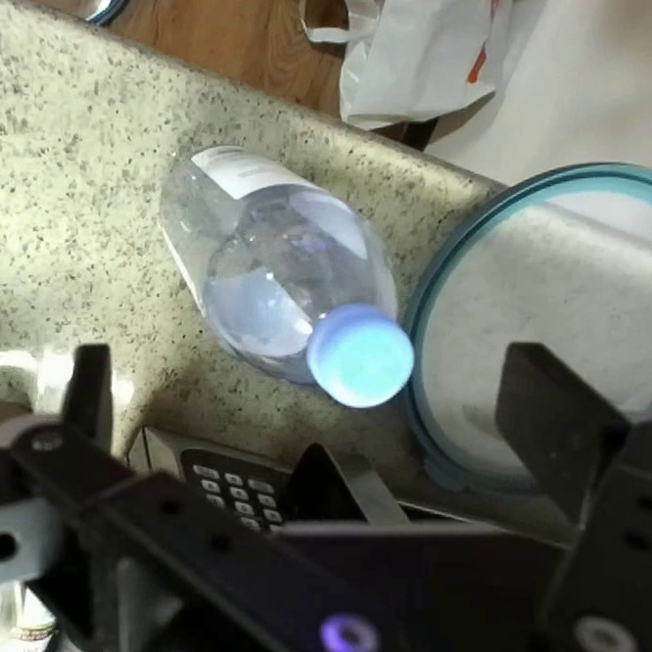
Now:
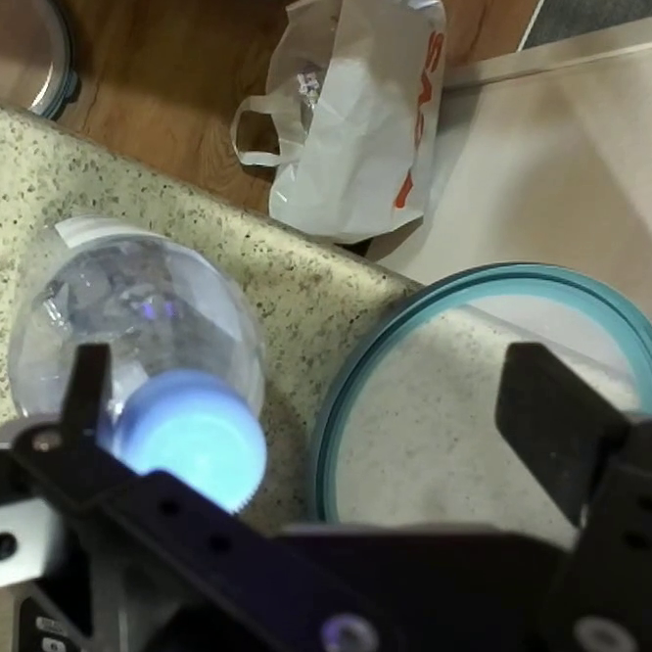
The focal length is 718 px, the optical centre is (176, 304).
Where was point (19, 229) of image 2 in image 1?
[158, 157]
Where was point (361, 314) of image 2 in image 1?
[449, 214]
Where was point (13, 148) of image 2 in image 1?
[151, 87]
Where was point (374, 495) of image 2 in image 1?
[455, 367]
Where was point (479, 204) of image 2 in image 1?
[554, 77]
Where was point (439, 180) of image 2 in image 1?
[513, 51]
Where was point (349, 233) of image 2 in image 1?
[420, 111]
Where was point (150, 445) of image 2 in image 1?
[336, 360]
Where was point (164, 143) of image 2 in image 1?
[233, 23]
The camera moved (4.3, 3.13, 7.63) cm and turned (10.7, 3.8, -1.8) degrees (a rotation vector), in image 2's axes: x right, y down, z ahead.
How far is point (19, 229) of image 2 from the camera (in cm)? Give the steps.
In image 1: (158, 157)
Lens distortion: small
Without the rotation = (158, 157) rotated by (-10.7, -3.8, 1.8) degrees = (113, 292)
Disparity in x = 113 - 19 = 94 px
Pixels from centre = 113 - 176 = -63 px
Depth = (focal length × move right - pixels from centre × move ahead) / disparity = (718 × 4.3 - (-63) × 7.63) / 94 = (3087.4 - (-480.69)) / 94 = 3568.09 / 94 = 38.0 cm
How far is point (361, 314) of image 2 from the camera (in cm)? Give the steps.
In image 1: (449, 214)
Lens distortion: small
Without the rotation = (449, 214) rotated by (-10.7, -3.8, 1.8) degrees = (395, 357)
Disparity in y = 357 - 314 = 43 px
Pixels from centre = 357 - 304 = 53 px
Depth = (focal length × move down - pixels from centre × move ahead) / disparity = (718 × 3.13 - 53 × 7.63) / 43 = (2247.34 - 404.39) / 43 = 1842.95 / 43 = 42.9 cm
